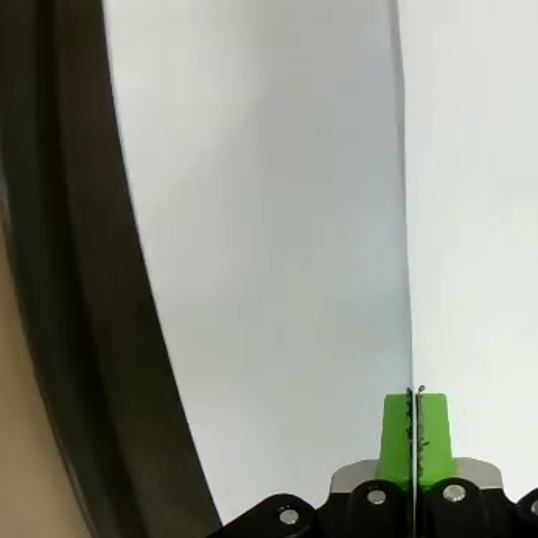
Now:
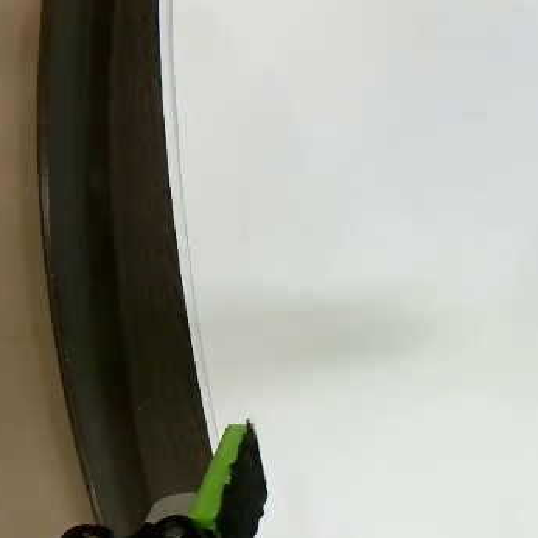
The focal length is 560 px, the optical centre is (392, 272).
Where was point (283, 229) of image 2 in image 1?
[226, 154]
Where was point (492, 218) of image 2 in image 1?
[437, 137]
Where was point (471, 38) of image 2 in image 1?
out of view
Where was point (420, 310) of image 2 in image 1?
[371, 232]
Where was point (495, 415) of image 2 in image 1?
[457, 341]
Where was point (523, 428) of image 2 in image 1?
[488, 354]
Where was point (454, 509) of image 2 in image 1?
hidden
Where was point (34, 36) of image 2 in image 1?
out of view
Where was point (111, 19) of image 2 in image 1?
out of view
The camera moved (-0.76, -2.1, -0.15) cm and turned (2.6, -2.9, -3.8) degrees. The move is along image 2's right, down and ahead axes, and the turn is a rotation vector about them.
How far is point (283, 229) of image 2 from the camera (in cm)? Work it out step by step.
In image 1: (226, 154)
Lens distortion: too large to triangulate
Estimated depth ≈ 19.2 cm
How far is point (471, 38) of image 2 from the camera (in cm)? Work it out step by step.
In image 1: out of view, so can't triangulate
Estimated depth ≈ 20.1 cm
